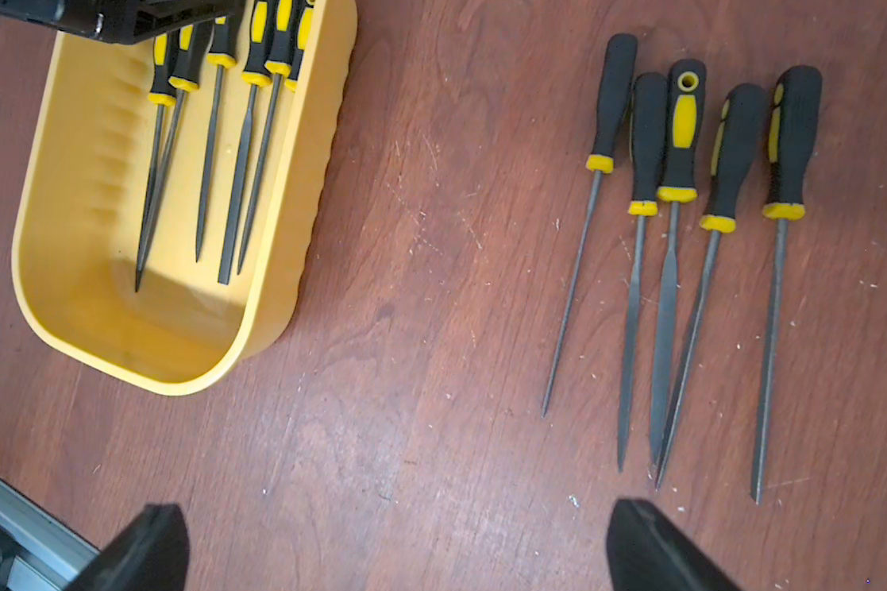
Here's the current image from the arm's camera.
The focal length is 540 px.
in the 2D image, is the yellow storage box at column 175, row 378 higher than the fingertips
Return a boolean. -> true
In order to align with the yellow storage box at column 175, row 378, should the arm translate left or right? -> left
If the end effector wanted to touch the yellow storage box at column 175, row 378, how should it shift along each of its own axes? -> 11.3 cm to the left, 9.0 cm down and 14.3 cm forward
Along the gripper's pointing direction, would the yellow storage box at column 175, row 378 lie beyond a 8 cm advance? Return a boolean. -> true
